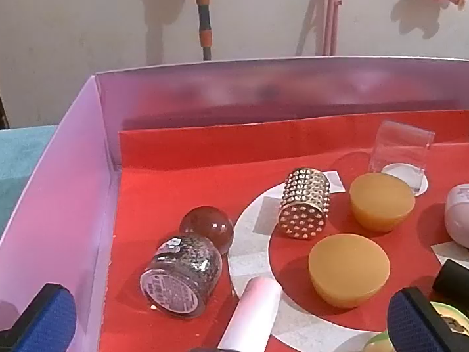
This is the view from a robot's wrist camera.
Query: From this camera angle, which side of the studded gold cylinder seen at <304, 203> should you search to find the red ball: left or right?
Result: Left
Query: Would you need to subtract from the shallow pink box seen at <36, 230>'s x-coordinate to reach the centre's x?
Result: No
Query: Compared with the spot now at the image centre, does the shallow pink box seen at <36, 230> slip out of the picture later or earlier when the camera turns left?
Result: Later
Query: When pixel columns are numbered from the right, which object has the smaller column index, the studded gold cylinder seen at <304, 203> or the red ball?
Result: The studded gold cylinder
